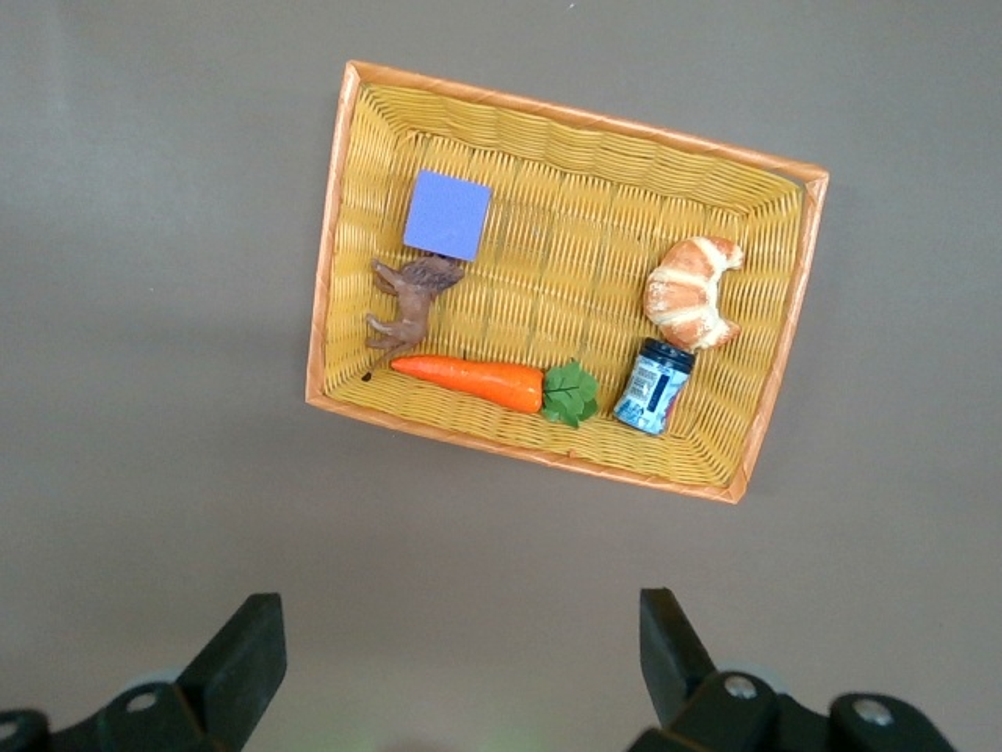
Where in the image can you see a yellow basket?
(346, 234)
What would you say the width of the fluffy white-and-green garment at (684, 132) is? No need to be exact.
I can't find the fluffy white-and-green garment in this picture.
